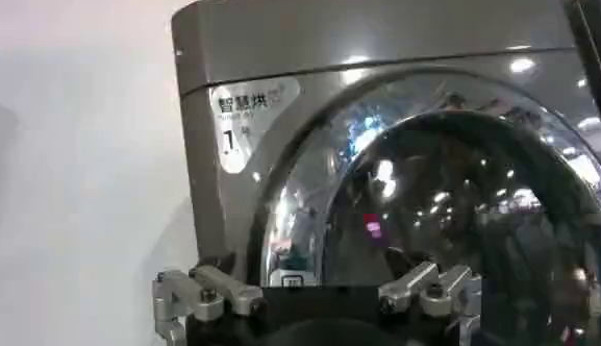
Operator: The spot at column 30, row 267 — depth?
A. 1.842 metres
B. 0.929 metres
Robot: B
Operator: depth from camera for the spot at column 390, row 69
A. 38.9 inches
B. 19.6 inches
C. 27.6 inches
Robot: B
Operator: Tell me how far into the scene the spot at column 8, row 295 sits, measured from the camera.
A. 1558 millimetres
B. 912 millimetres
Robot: B
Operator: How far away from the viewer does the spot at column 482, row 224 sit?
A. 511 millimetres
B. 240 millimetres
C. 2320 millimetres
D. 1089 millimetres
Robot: A
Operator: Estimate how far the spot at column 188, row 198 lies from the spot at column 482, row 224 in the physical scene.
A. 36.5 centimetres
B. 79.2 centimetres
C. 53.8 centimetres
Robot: B
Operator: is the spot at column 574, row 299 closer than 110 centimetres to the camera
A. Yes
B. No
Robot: A
